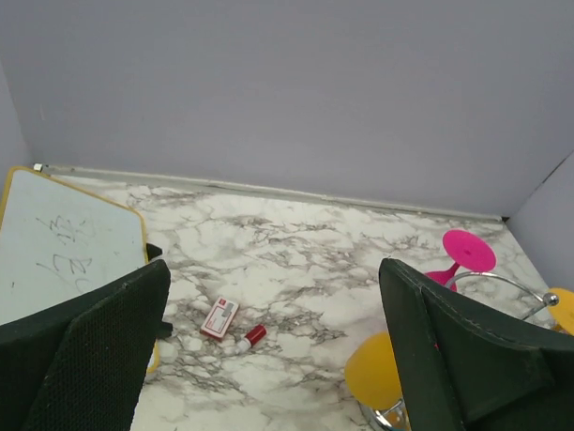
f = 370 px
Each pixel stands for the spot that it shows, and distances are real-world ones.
Operator: If I drew a straight line from the point at (x=461, y=315) to the point at (x=207, y=369), how long would it be?
Robot: About 51.0 centimeters
Operator: Looking at this photo, what's the depth of the point at (x=297, y=85)?
Robot: About 68.3 centimeters
Operator: What distance separates the point at (x=361, y=428) from the camera?
Robot: About 52.3 centimeters
Operator: distance camera the point at (x=388, y=72)
Robot: About 68.3 centimeters
Operator: Along the viewing direction, how far away is the point at (x=258, y=116)?
Robot: About 72.2 centimeters
Operator: How far does the camera sit from the point at (x=207, y=369)?
Robot: About 52.9 centimeters
